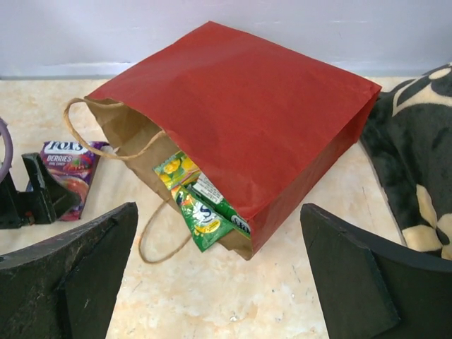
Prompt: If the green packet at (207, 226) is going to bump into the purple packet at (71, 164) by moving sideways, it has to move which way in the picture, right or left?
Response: left

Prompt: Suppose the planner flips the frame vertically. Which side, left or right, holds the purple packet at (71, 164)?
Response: left

